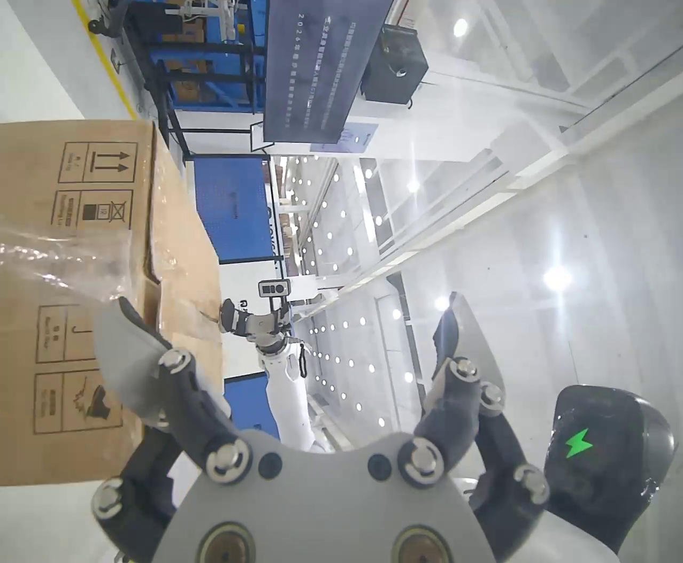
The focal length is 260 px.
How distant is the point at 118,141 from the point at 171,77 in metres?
2.770

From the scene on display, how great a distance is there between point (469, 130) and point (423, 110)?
2.667ft

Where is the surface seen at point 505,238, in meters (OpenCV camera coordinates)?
(2.964, -0.773, 4.711)

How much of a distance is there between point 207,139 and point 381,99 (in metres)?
2.182

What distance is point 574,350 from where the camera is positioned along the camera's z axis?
155.01 inches

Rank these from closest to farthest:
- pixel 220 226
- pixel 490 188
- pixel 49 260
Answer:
pixel 49 260 < pixel 220 226 < pixel 490 188

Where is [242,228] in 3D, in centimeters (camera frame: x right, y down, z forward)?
(-126.9, -68.4, 320.7)

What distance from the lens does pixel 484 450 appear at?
75mm

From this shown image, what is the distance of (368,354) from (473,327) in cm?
700.7

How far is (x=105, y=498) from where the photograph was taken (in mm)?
56

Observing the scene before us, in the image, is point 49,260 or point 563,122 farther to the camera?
point 563,122

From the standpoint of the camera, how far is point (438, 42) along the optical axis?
3.826 metres

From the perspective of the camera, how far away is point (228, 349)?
2.818 meters

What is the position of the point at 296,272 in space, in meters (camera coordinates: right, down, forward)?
(-1.133, -0.228, 6.430)

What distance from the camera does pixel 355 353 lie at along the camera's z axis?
7.197 metres

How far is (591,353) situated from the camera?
3.772 meters

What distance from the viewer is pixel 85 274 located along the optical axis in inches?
5.42

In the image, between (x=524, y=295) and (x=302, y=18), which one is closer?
(x=302, y=18)

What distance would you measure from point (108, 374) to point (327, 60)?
97.41 inches

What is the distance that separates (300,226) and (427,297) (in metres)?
3.417

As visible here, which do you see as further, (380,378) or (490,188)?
(380,378)

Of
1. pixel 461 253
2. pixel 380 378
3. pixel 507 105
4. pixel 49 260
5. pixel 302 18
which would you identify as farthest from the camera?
pixel 380 378

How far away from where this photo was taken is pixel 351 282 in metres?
6.716
